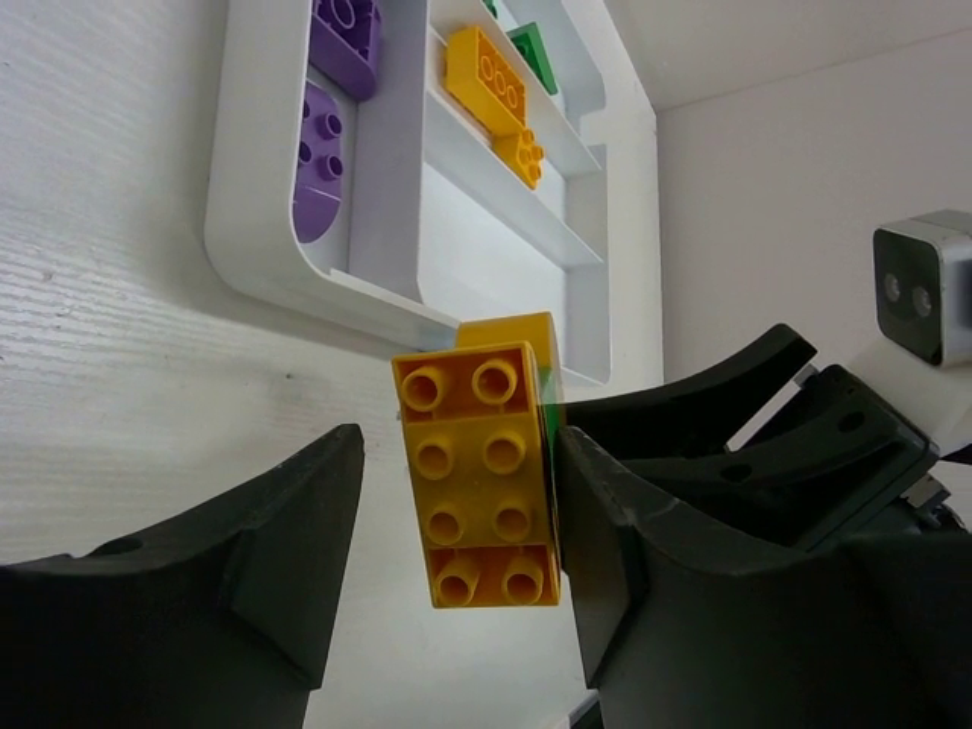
<question>When pixel columns are numbered from the right, which object has the smaller column index, the purple brick @ x=319, y=152 or the green brick @ x=527, y=41?</question>
<answer>The green brick</answer>
<question>Which side of the purple brick @ x=319, y=152, left or right from the camera's view, can a gripper come in from sideways with no risk of bumping the green brick @ x=527, y=41?</question>
<answer>Left</answer>
<question>With y measured upward from the image's bottom edge, which of the purple brick @ x=319, y=152 or the green brick @ x=527, y=41 comes first when sorting by y ascending?</question>
<answer>The purple brick</answer>
